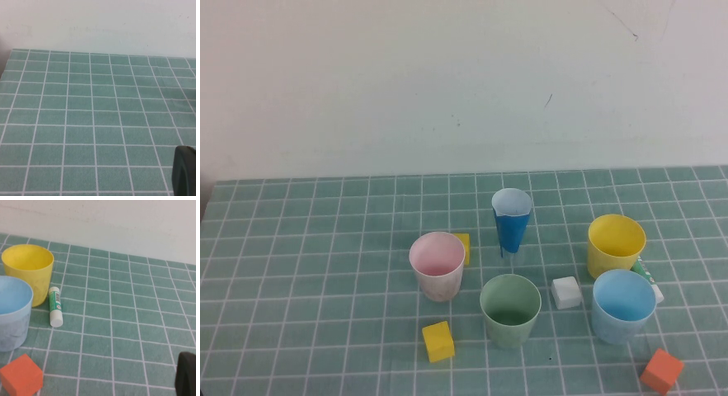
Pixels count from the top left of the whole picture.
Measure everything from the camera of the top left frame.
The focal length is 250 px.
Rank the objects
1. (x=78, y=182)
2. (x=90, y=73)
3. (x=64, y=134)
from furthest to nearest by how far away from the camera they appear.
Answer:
(x=90, y=73), (x=64, y=134), (x=78, y=182)

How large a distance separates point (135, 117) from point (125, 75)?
0.475ft

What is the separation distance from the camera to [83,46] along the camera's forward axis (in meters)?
0.640

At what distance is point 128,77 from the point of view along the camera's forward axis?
1.875 ft

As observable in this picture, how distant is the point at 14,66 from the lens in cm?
56.7

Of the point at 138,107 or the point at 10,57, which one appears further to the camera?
the point at 10,57

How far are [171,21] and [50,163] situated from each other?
0.449 metres

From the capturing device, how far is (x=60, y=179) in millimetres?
350

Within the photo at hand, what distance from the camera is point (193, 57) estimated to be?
0.674 metres

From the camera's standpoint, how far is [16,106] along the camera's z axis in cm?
46.0

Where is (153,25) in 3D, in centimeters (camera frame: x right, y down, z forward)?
(13.6, -17.8, 61.5)

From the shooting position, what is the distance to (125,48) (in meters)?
0.649

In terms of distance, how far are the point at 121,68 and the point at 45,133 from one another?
27.0cm

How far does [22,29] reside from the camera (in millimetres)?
607

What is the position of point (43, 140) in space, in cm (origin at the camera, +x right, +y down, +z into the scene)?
(-8.8, 6.8, 40.4)

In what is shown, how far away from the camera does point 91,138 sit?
0.415 meters

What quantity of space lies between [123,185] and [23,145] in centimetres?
16.6

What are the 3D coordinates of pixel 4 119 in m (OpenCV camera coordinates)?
(-0.161, 0.038, 0.431)

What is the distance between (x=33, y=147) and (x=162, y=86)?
1.022 feet

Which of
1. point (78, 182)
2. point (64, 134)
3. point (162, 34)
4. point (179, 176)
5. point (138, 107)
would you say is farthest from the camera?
point (162, 34)

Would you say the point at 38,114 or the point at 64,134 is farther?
the point at 38,114

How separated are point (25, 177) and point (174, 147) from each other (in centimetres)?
23.9

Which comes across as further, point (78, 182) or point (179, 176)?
point (78, 182)
